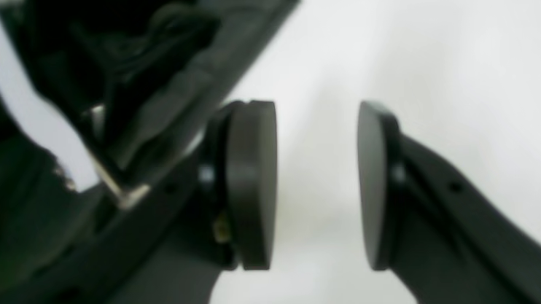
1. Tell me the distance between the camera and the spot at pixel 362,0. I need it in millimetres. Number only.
252
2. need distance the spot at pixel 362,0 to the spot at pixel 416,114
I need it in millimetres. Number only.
86
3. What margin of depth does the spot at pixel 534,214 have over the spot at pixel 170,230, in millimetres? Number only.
117
